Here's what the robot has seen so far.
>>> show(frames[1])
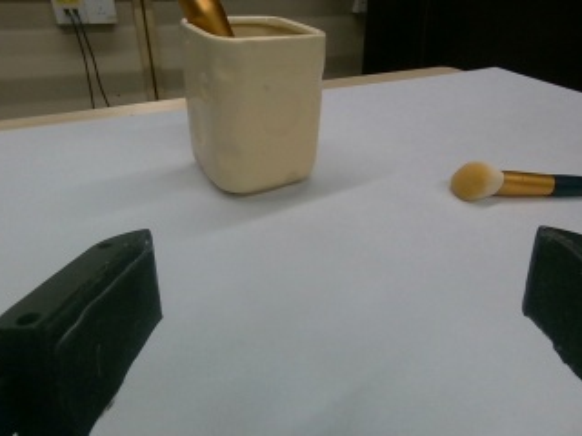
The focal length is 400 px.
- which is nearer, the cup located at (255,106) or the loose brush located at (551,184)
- The cup
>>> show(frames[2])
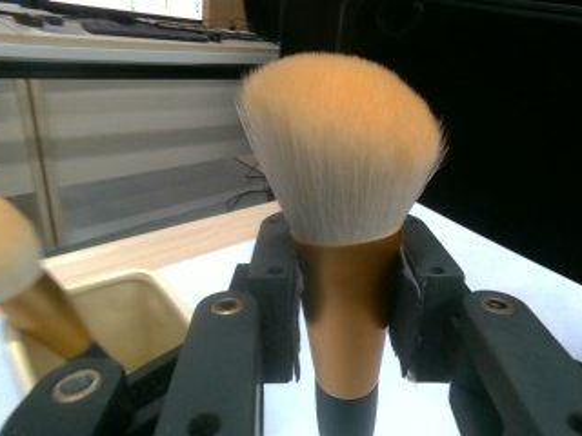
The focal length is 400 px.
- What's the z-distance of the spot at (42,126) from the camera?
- Around 50.0 inches
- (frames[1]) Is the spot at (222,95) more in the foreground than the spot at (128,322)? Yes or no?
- No
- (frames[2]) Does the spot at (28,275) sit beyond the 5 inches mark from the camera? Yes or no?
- Yes
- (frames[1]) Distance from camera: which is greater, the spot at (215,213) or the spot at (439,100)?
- The spot at (439,100)
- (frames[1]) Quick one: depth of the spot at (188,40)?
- Around 10.1 inches
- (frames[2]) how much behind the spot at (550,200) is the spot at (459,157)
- Around 7.7 inches
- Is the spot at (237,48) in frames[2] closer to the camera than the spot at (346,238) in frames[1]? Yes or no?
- No
